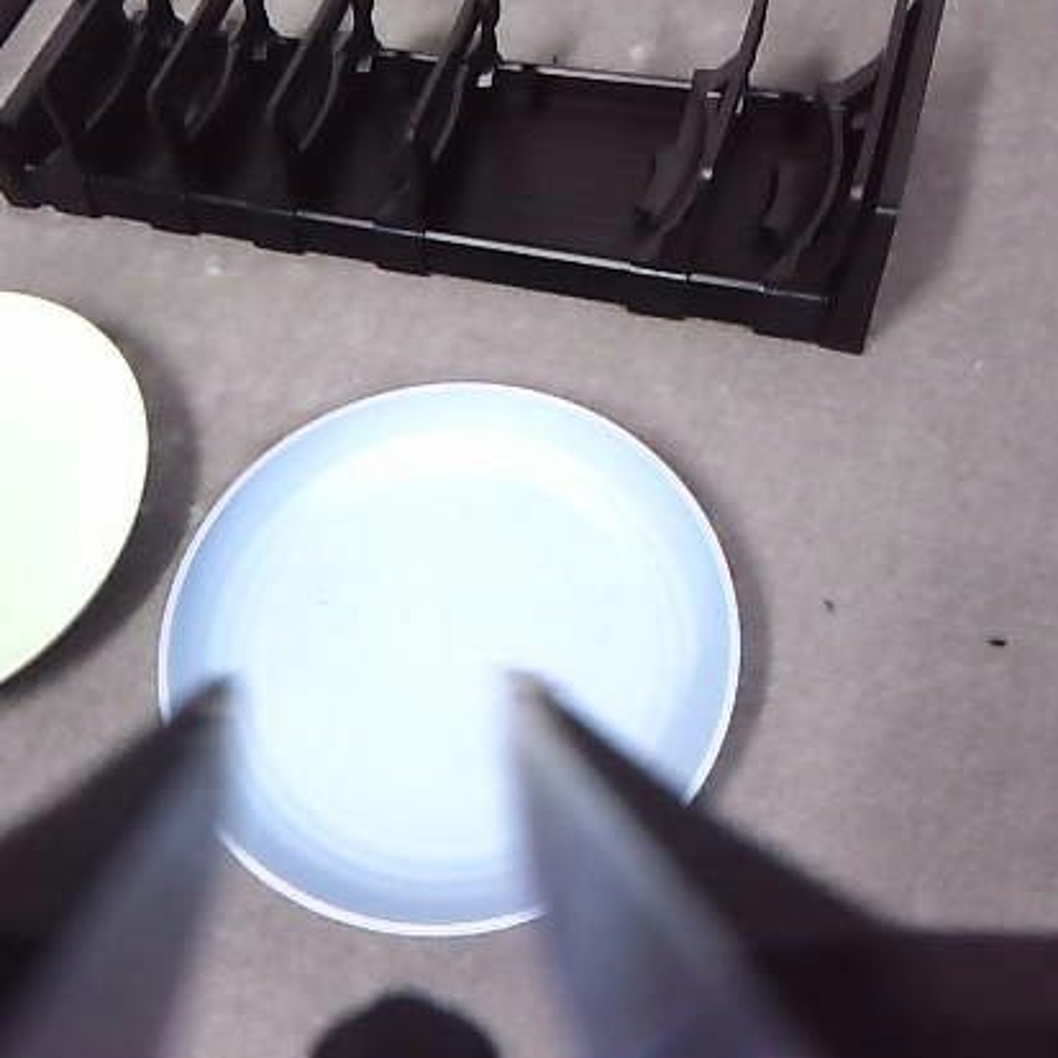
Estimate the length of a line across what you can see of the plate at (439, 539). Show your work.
True size ≈ 19.6 cm
Edge pixels: (234, 809), (675, 475)
Apparent size = √((675 − 234)² + (809 − 475)²) = 553 px
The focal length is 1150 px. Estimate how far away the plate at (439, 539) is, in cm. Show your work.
Depth = focal length × true size / apparent size = 1150 × 19.6 / 553 = 40.8 cm
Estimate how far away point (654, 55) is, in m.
0.540
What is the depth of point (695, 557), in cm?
40.6
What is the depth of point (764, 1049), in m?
0.070
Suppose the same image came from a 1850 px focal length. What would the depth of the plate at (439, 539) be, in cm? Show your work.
Depth = focal length × true size / apparent size = 1850 × 19.6 / 553 = 65.6 cm
